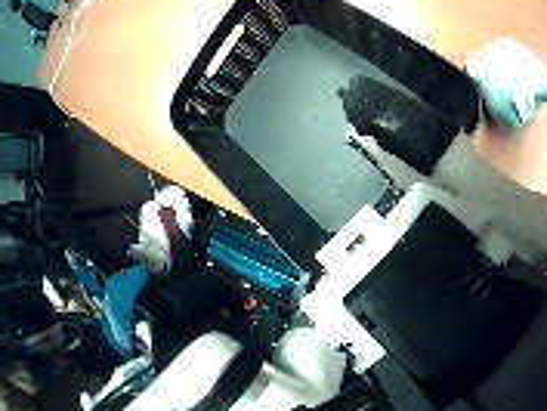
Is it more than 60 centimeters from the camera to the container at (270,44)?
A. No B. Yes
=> A
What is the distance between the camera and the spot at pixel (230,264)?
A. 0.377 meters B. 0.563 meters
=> B
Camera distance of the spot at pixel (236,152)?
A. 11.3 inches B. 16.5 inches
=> B
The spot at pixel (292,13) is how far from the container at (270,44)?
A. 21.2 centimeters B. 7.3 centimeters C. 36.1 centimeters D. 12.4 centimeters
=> B
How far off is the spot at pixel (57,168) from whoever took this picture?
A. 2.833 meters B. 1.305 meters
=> A
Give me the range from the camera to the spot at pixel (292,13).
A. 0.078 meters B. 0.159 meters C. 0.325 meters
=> C
